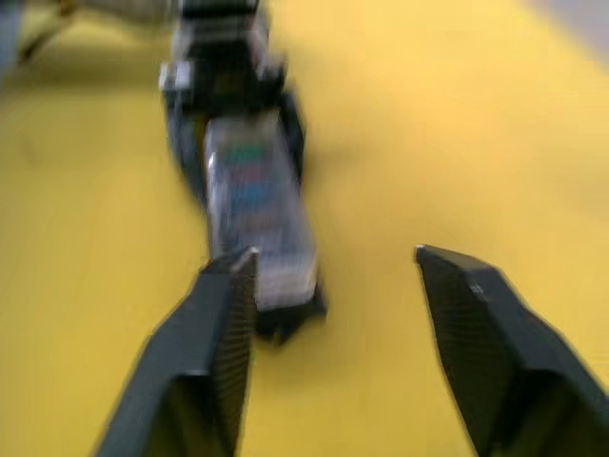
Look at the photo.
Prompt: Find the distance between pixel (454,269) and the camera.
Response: 3.0 in

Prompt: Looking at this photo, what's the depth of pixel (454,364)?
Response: 3.1 in

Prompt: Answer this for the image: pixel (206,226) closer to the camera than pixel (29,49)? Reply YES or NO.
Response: YES

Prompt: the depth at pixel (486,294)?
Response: 2.6 in

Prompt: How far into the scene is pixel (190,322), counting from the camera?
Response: 2.5 in

